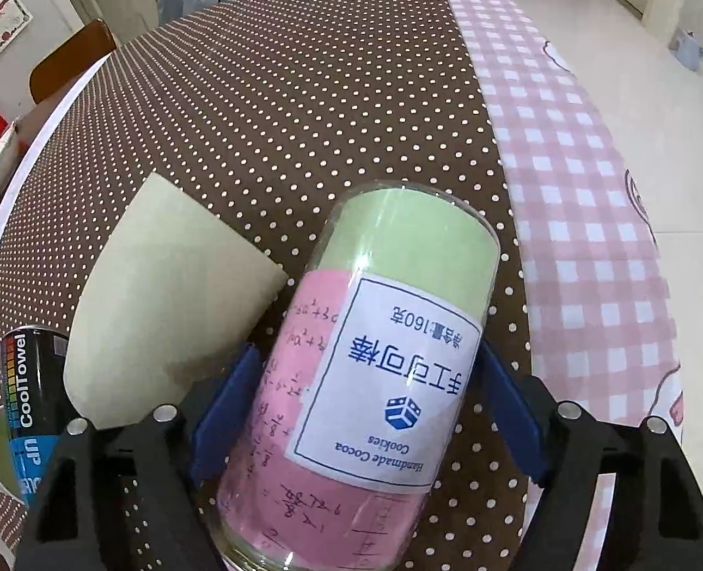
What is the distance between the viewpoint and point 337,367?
8.8cm

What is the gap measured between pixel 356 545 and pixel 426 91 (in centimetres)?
25.3

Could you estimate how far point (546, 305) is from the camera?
142 mm

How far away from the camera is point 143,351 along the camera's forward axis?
0.104 m

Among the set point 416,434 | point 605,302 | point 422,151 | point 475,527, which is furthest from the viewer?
point 422,151

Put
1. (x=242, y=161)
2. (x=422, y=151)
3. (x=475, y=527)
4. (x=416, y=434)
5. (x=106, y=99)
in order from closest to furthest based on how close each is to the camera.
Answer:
(x=416, y=434), (x=475, y=527), (x=422, y=151), (x=242, y=161), (x=106, y=99)

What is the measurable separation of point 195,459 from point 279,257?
123 millimetres

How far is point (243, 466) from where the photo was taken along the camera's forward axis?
0.088 meters

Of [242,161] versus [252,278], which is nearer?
[252,278]

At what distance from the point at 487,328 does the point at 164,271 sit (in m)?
0.132

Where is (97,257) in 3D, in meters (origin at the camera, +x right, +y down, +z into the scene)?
(-0.197, -0.016, 0.205)

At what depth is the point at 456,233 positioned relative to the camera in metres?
0.098

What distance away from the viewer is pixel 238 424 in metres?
0.092

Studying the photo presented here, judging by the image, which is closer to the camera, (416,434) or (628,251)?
(416,434)

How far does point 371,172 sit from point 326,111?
68mm

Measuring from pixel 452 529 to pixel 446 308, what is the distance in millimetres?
103

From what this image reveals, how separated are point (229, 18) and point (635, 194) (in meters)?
0.504

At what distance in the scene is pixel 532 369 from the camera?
132mm

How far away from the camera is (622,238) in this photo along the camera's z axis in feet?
0.475

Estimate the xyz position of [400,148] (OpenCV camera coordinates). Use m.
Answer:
(0.029, -0.082, 0.188)

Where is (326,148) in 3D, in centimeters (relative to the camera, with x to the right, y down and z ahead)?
(-1.6, -8.5, 19.7)

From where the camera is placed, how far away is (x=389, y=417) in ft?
0.276
